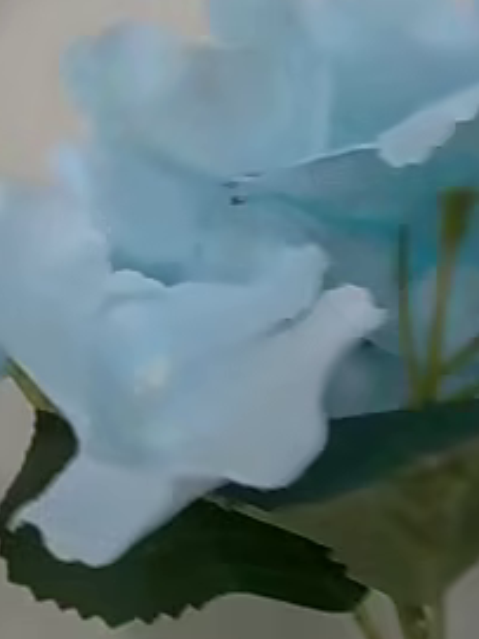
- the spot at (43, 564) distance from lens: 17.7 centimeters.
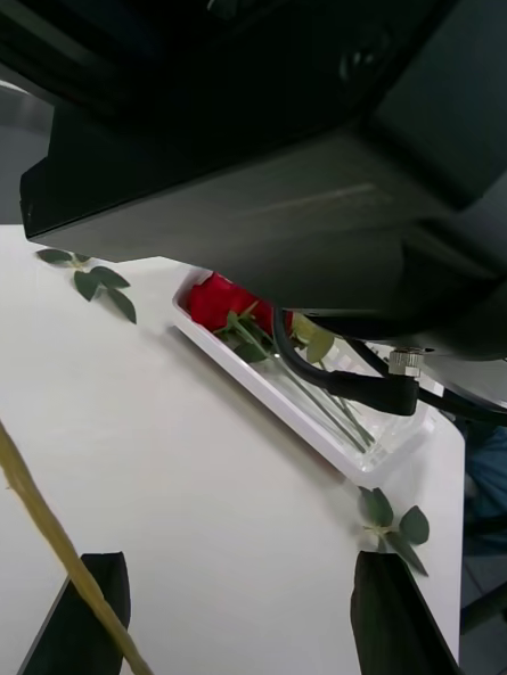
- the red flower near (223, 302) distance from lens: 58.8 centimeters.
